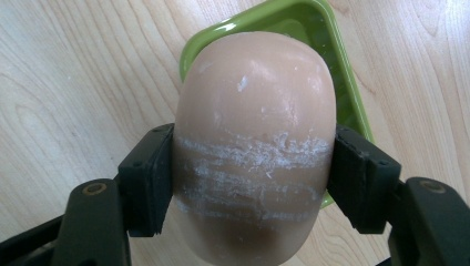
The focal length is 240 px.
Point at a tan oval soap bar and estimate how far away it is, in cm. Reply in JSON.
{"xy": [255, 124], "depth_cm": 7.2}
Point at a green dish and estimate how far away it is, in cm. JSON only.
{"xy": [300, 19], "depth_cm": 14.5}
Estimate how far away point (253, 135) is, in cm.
7.3
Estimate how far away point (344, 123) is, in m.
0.163
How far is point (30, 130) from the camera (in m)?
0.153
